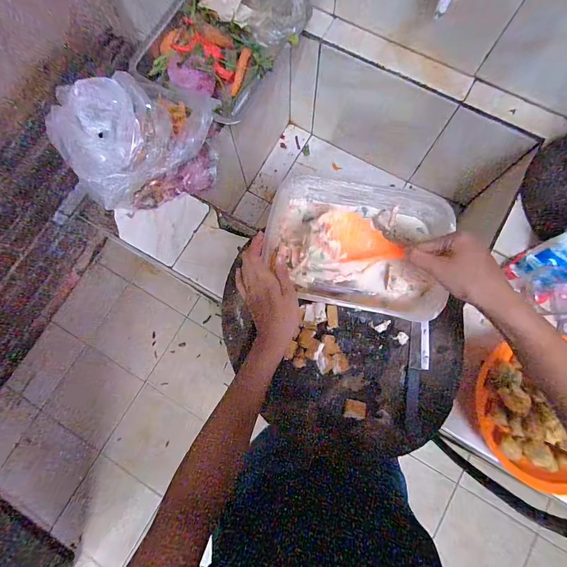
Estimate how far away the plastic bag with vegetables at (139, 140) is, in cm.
51.7
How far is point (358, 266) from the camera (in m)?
0.400
